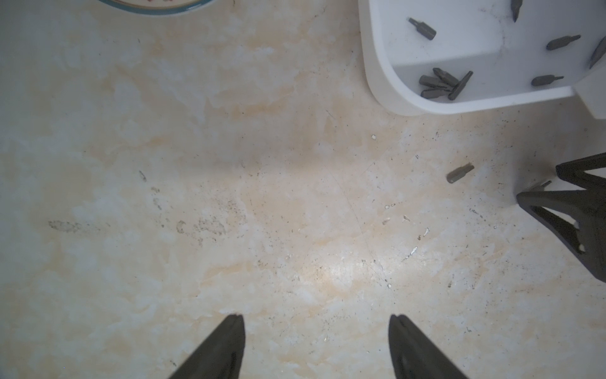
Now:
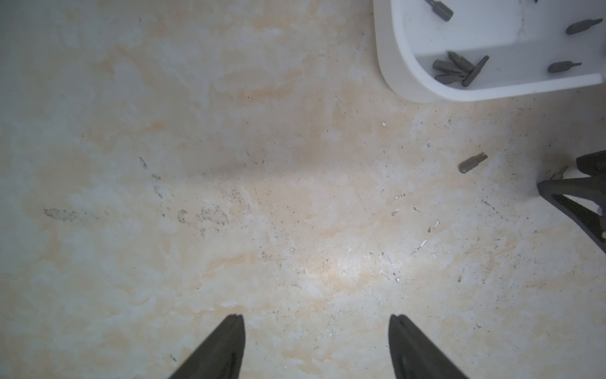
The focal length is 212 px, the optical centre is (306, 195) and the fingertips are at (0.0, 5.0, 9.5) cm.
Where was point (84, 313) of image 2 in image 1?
[87, 320]
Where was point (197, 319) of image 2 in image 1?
[196, 325]
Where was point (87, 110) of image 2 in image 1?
[89, 126]
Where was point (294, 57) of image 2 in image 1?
[287, 74]
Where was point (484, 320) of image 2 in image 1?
[474, 324]
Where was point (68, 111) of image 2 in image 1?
[71, 127]
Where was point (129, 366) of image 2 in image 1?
[131, 370]
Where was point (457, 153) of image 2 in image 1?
[445, 164]
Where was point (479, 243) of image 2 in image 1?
[468, 250]
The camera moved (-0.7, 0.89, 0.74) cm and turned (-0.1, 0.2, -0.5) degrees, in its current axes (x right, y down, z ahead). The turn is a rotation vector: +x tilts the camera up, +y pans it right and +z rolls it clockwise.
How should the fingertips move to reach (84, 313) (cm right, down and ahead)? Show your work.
Match in image 1: (87, 320)
Lens distortion: small
Without the rotation = (87, 320) rotated by (0.1, -0.2, 0.5) degrees = (85, 318)
Disparity in y = 318 - 313 = 5 px, too small to triangulate
Estimated depth: about 21.4 cm
Right of the camera: about -22.6 cm
Down from the camera: about 11.1 cm
From the fingertips = (right, down, depth) - fingertips = (-22.6, 11.1, 21.4) - (0.0, 5.0, 9.5) = (-22.6, 6.1, 11.9) cm
Between the fingers? no
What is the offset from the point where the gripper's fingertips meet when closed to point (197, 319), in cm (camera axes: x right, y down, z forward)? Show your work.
Match in image 1: (196, 325)
Lens distortion: small
Without the rotation = (196, 325) rotated by (0.1, -0.2, 0.5) degrees = (194, 324)
Disparity in y = 324 - 319 = 5 px, too small to triangulate
Estimated depth: about 21.6 cm
Right of the camera: about -11.2 cm
Down from the camera: about 11.8 cm
From the fingertips = (right, down, depth) - fingertips = (-11.2, 11.8, 21.6) - (0.0, 5.0, 9.5) = (-11.2, 6.8, 12.1) cm
Between the fingers? no
